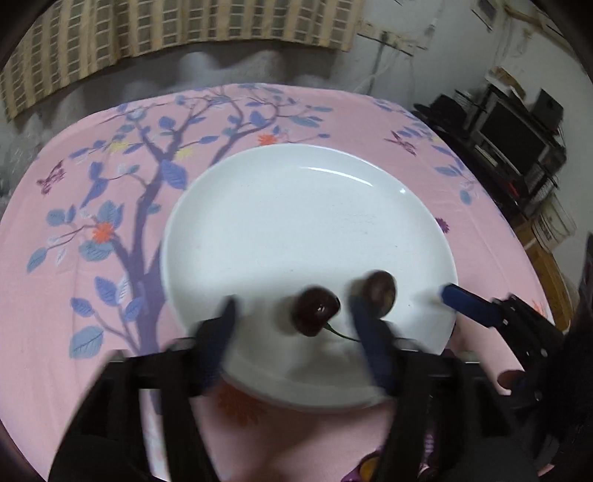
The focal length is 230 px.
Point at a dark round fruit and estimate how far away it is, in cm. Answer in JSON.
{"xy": [315, 305], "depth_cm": 13.4}
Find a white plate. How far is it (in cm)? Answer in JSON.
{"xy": [274, 221], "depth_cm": 20.8}
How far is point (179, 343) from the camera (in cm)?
7.9
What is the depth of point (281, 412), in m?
0.123
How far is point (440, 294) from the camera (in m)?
0.150
